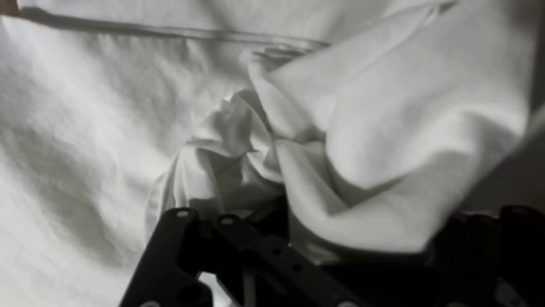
From where the picture was taken, the black linkage at (276,252) is about nine centimetres away.
From where the picture was taken, the spot at pixel (365,85) is about twelve centimetres away.
From where the picture was taken, the spot at pixel (341,237) is about ten centimetres away.
From where the picture was taken, the spot at pixel (171,286) is about eight centimetres away.
From where the picture was taken, the spot at pixel (426,101) is about eleven centimetres away.
From where the picture was taken, the spot at pixel (478,113) is about eleven centimetres away.
